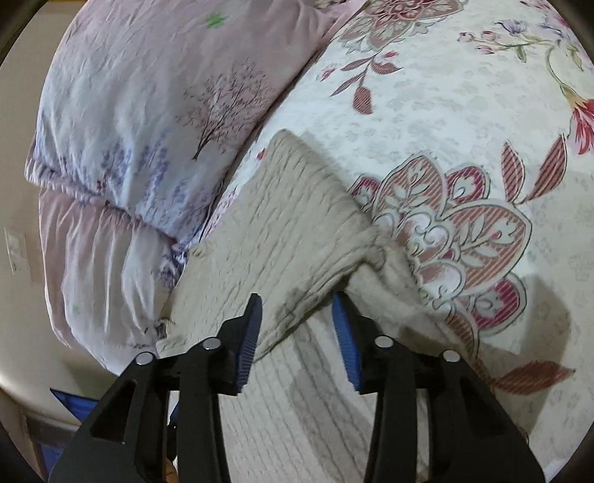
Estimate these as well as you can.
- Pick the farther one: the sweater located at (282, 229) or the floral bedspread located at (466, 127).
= sweater
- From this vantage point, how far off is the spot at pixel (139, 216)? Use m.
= 0.298
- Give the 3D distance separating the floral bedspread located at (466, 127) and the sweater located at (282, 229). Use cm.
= 13.9
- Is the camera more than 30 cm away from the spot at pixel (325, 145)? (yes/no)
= no
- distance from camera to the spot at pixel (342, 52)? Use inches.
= 7.6
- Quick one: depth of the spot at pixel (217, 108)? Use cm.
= 23.2
